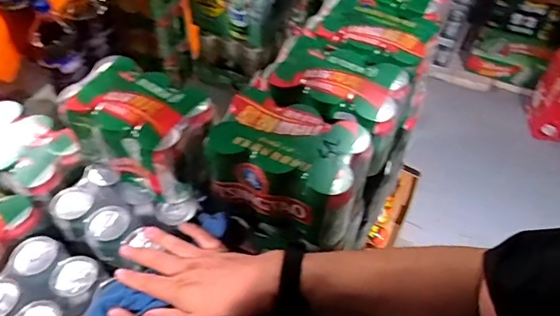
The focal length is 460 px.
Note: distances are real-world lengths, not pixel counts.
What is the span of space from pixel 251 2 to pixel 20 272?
792 millimetres

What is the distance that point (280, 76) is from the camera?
652mm

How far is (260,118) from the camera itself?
0.59 m

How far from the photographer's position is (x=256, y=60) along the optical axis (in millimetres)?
1253

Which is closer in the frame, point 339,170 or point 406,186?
point 339,170

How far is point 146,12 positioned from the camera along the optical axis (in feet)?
3.78

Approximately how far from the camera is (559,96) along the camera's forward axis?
234.9cm

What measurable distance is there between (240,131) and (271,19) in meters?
0.70

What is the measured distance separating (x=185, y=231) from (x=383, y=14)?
0.47 metres

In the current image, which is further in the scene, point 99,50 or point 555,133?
point 555,133

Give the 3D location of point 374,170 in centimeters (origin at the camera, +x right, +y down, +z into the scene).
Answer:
(13.6, 1.8, 67.0)

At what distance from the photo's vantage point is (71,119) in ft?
2.05

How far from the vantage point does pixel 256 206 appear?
599 mm

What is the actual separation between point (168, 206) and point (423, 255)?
14.02 inches

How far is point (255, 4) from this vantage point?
1.14 m

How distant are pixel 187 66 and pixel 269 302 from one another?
3.315ft

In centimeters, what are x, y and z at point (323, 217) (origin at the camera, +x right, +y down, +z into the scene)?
(5.1, 7.0, 54.8)

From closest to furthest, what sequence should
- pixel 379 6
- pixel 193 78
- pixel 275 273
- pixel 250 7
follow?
1. pixel 275 273
2. pixel 379 6
3. pixel 250 7
4. pixel 193 78

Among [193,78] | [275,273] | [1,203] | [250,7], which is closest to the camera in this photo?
[275,273]

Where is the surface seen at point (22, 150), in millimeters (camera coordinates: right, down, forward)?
(-386, -11, 698)

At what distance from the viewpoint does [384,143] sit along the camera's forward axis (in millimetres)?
623

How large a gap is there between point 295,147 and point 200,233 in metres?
0.17

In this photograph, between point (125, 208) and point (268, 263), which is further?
point (125, 208)
